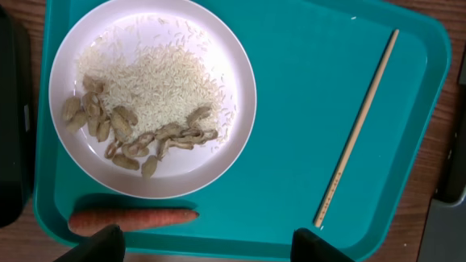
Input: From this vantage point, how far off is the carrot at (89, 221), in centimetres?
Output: About 25 centimetres.
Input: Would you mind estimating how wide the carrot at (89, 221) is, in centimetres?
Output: About 2 centimetres.
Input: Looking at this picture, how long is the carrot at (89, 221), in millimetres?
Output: About 125 millimetres.
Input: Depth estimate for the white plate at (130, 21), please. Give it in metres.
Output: About 0.23 metres.
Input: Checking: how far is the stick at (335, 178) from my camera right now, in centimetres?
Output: About 32 centimetres.
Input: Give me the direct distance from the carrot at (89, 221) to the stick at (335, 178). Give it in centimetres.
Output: About 28 centimetres.
